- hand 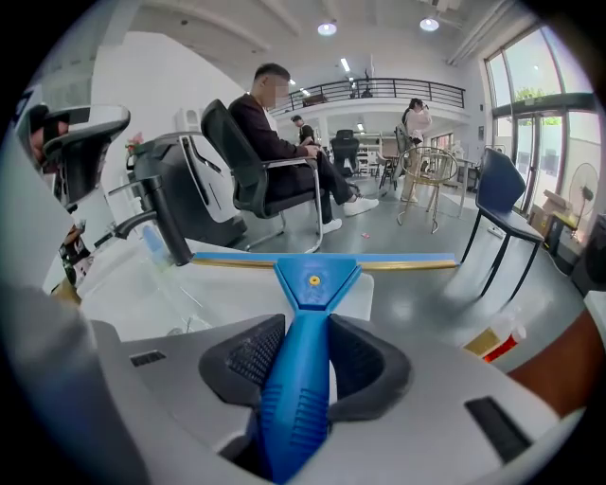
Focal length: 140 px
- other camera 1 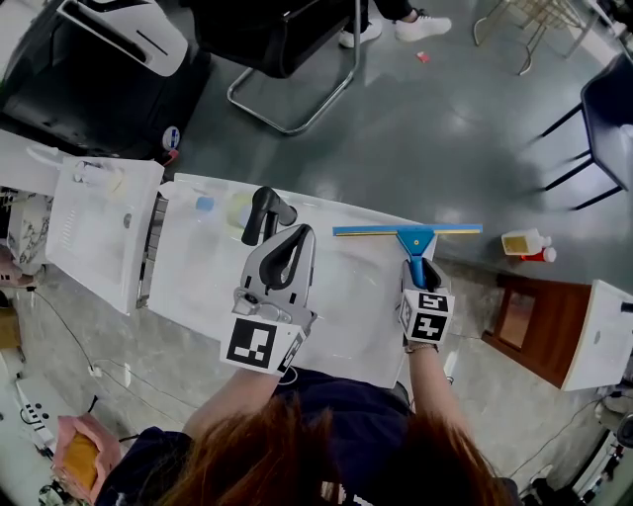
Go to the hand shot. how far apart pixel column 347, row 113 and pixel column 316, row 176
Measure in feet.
17.9 feet

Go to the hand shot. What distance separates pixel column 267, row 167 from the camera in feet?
2.0 feet

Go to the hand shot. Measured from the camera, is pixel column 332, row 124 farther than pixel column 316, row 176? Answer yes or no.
yes

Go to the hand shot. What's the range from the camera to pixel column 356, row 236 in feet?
4.1 feet

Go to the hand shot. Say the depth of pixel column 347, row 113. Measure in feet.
13.1 feet

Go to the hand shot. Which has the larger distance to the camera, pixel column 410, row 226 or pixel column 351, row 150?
pixel column 351, row 150

